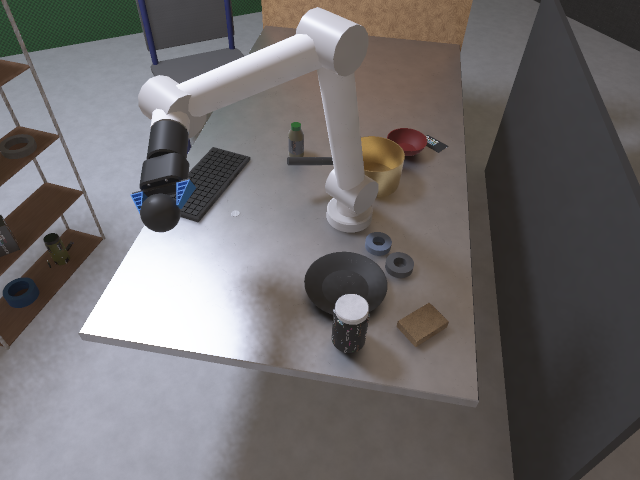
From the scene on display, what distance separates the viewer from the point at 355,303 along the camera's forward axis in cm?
99.1

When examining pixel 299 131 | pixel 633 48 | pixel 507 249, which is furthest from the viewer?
pixel 633 48

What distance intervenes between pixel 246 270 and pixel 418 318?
0.425m

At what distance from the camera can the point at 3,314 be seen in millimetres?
1863

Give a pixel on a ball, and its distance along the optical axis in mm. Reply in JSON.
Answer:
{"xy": [160, 213], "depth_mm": 815}

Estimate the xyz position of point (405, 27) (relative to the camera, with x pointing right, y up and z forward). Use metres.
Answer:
(0.363, 0.902, 2.091)

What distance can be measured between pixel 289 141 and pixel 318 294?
1.805 ft

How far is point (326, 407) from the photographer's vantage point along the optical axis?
1643 mm

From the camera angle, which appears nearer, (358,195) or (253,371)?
(358,195)

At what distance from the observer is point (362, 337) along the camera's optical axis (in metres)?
1.016

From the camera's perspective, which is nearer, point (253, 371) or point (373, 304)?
point (373, 304)

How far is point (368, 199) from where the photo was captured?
4.112 feet

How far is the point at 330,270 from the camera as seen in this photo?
1.199 meters

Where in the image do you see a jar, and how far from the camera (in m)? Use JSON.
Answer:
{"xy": [350, 323], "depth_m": 0.968}

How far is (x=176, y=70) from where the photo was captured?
7.461ft

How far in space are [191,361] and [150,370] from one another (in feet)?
0.463

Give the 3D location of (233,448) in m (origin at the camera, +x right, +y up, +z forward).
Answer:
(-0.271, -0.653, 1.542)

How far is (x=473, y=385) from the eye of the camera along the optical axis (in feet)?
3.292

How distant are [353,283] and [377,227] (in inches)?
8.25
